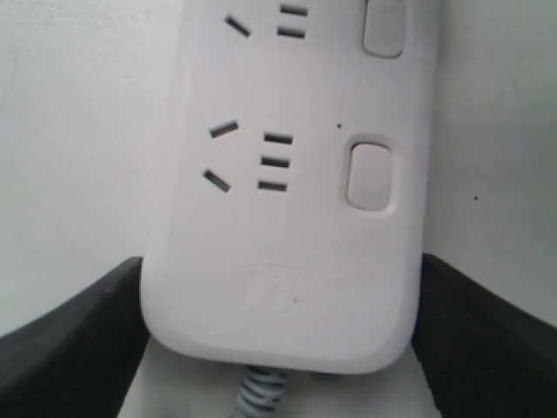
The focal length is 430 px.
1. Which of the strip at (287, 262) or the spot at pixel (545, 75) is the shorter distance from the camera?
strip at (287, 262)
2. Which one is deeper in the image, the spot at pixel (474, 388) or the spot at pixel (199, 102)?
spot at pixel (199, 102)
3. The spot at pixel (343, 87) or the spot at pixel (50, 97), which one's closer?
spot at pixel (343, 87)
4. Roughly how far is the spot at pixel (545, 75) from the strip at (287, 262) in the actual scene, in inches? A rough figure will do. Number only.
5
